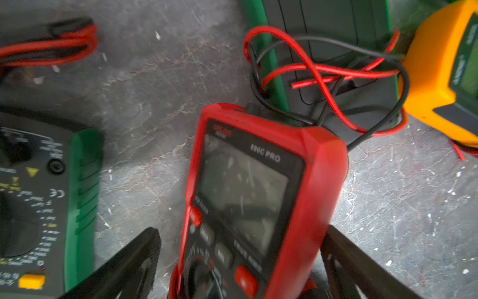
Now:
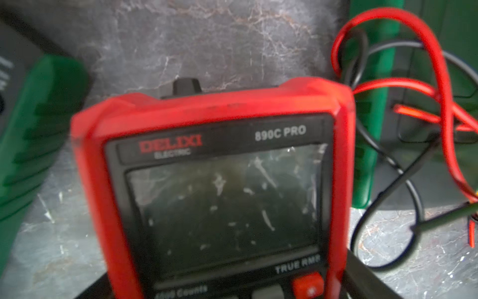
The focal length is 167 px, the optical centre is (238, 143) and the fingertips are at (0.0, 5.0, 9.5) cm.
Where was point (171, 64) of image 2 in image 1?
[144, 107]
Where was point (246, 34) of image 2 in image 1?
[184, 67]
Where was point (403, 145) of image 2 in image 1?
[312, 107]
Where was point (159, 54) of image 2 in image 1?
[135, 104]
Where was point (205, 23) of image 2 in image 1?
[155, 73]
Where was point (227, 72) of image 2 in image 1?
[181, 97]
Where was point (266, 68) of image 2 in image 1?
[206, 83]
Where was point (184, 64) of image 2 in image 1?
[152, 104]
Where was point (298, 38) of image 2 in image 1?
[221, 54]
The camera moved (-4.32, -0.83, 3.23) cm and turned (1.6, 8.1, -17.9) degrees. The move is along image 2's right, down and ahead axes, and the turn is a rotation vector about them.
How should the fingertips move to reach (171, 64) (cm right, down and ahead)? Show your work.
In image 1: (144, 107)
Lens distortion: small
Without the rotation = (144, 107) rotated by (-1.6, -8.1, 17.9) degrees = (128, 76)
Shift in x = 128 − 171 = -43 px
Pixels from centre = 128 − 238 = -110 px
Depth = (focal length × move right − pixels from centre × move ahead) ÷ shift = (167 × (-4.32) − (-110) × 3.23) ÷ (-43) = (-721.44 − (-355.3)) ÷ (-43) = -366.14 ÷ (-43) = 8.5 cm
Right of the camera ≈ -3.4 cm
Down from the camera ≈ -3.7 cm
From the fingertips = (right, down, depth) − fingertips = (-3.4, -3.7, 8.5) − (0.0, 5.0, 9.5) = (-3.4, -8.7, -1.0) cm
Between the fingers? no
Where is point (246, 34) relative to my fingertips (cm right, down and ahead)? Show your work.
In image 1: (184, 67)
Lens distortion: small
Without the rotation = (184, 67) rotated by (-1.6, -8.1, 17.9) degrees = (185, 52)
Shift in x = 185 − 246 = -61 px
Pixels from centre = 185 − 238 = -53 px
Depth = (focal length × move right − pixels from centre × move ahead) ÷ shift = (167 × (-4.32) − (-53) × 3.23) ÷ (-61) = (-721.44 − (-171.19)) ÷ (-61) = -550.25 ÷ (-61) = 9.0 cm
Right of the camera ≈ 0.4 cm
Down from the camera ≈ -5.5 cm
From the fingertips = (right, down, depth) − fingertips = (0.4, -5.5, 9.0) − (0.0, 5.0, 9.5) = (0.4, -10.5, -0.5) cm
Between the fingers? no
